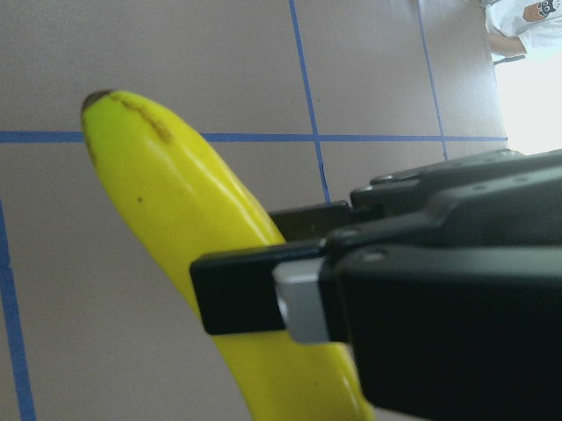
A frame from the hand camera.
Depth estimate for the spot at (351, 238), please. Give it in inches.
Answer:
3.4 in.
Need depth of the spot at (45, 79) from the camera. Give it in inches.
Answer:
About 14.0 in from the camera.
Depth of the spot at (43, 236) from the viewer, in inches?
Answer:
Maybe 13.3 in.
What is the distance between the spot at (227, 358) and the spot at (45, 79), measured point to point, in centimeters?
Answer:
roughly 34.5 cm
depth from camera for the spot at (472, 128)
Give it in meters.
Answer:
The camera is 0.969 m from the spot at (472, 128).
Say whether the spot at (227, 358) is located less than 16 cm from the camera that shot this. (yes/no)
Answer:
yes
